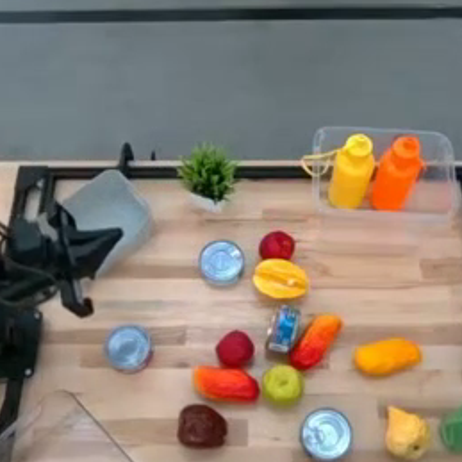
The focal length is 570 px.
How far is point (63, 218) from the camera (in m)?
0.844
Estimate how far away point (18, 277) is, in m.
0.785
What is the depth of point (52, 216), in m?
0.814
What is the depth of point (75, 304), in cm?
74.1
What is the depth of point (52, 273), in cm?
78.6
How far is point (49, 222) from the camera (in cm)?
81.9
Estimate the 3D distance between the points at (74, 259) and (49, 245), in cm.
5.3
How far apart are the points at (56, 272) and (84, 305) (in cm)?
7.4
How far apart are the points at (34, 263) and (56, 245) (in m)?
0.057
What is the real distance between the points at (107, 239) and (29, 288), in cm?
12.8
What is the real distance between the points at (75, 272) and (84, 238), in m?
0.051
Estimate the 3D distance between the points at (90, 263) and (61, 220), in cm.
8.8
